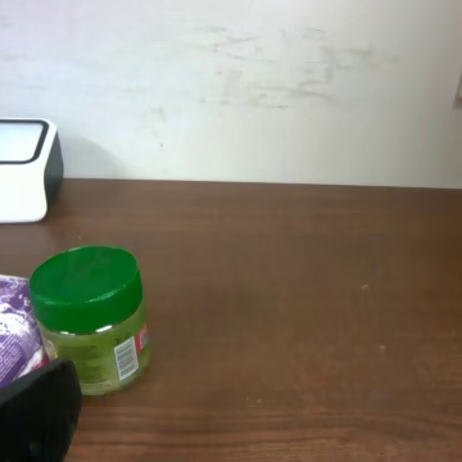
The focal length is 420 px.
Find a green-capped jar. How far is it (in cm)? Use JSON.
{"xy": [86, 282], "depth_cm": 26.0}
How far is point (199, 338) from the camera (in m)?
0.339
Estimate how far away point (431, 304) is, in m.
0.404
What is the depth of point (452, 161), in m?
0.660
